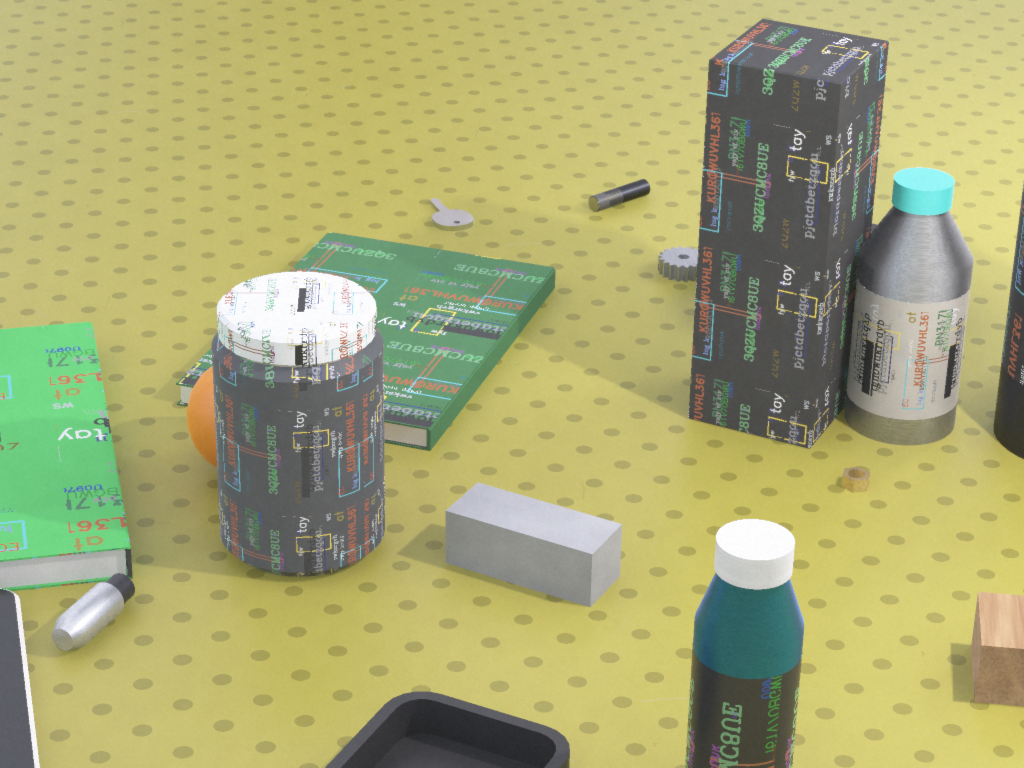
- closer one? the gear located at (678, 264) / pixel (43, 50)
- The gear located at (678, 264).
- What's the camera depth reading for the jar located at (299, 423)? (in meters) A rough figure will do.
- 1.1 meters.
- How far off is the key located at (450, 217) from whoever took this picture? (in meters) A rough figure will do.
- 1.5 meters.
- Is pixel (296, 175) more in the foreground than pixel (710, 324)?
- No.
- Where along the depth axis is pixel (126, 532), counting from the camera? (in meters) A rough figure will do.
- 1.1 meters.
- depth from camera for the nut located at (855, 479)
(in meters) A rough figure will do.
- 1.2 meters.
